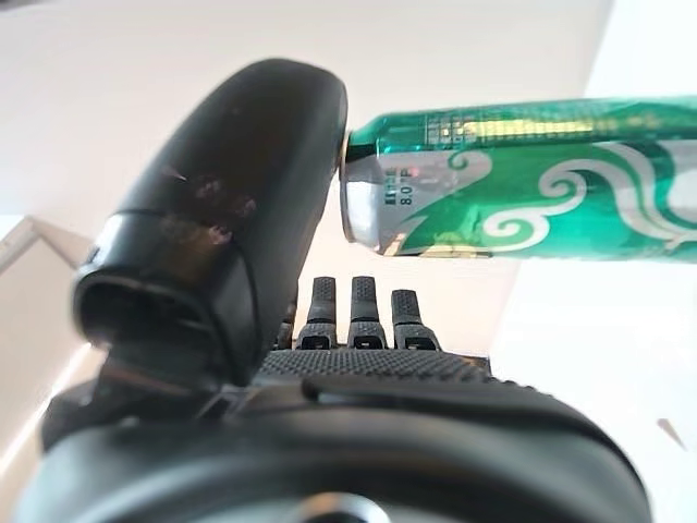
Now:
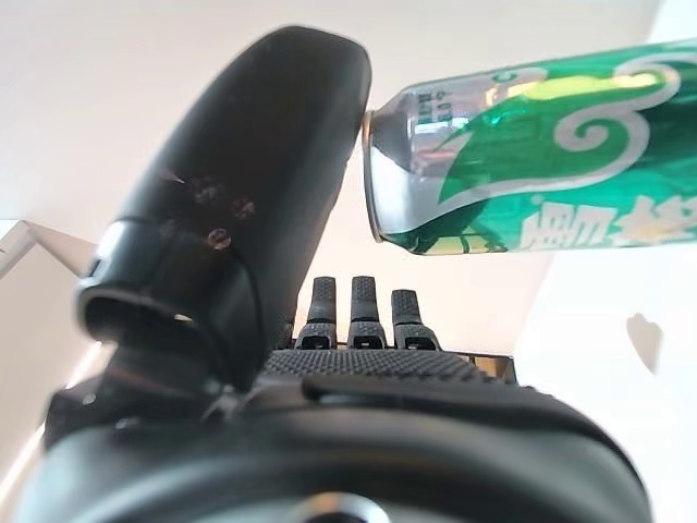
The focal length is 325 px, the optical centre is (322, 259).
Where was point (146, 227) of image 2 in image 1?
on the gripper
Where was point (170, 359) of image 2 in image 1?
on the gripper
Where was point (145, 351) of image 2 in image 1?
on the gripper
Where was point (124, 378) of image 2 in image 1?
on the gripper
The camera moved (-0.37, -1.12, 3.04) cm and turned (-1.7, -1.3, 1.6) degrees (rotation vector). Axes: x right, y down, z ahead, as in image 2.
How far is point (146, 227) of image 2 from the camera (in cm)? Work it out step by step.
Same point in image 1: it moves with the camera, so can't triangulate
Depth by eye ≈ 4.9 cm
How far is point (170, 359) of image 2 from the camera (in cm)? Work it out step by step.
Same point in image 1: it moves with the camera, so can't triangulate
Depth by eye ≈ 5.1 cm
